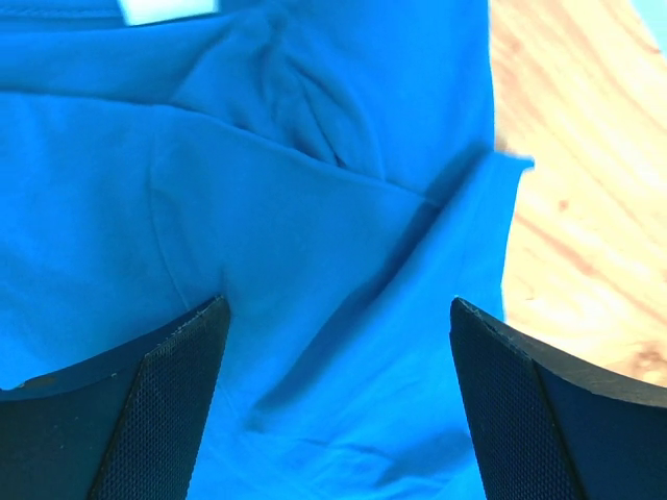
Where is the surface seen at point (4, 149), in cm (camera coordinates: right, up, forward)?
(-9.3, 2.9, 11.1)

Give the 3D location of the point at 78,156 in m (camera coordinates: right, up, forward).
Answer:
(-0.077, 0.028, 0.119)

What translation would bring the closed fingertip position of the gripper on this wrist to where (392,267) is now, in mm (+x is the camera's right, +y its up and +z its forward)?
(24, 14, 27)

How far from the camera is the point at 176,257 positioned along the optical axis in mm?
139

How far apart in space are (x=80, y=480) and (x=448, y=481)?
0.720ft

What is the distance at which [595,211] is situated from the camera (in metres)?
0.232

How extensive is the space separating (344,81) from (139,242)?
0.295ft

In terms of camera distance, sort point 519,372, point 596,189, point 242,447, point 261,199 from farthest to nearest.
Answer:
1. point 596,189
2. point 242,447
3. point 261,199
4. point 519,372

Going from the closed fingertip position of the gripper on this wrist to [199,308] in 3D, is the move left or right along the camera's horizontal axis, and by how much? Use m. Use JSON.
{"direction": "left", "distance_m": 0.044}

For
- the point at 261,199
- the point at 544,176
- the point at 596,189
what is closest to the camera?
the point at 261,199

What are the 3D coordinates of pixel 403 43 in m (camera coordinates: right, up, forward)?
(0.024, 0.078, 0.151)

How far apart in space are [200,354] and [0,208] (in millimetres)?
70

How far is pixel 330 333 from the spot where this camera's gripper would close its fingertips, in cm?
2.7

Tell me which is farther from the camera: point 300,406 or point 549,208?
point 549,208

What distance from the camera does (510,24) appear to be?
170 mm

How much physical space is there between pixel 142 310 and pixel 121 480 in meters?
0.070

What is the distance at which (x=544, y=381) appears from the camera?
0.262ft

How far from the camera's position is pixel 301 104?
142 millimetres

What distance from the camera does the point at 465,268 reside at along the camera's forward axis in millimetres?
196

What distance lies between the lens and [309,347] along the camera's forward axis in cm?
17.0

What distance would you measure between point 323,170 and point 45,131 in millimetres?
86

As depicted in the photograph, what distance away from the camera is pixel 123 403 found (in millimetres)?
78

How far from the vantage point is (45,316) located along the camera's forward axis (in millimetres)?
128

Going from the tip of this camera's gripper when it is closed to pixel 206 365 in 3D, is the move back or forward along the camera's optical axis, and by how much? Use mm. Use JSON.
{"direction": "back", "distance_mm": 24}

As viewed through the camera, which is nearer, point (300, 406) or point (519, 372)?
point (519, 372)

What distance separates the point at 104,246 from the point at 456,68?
0.478 feet
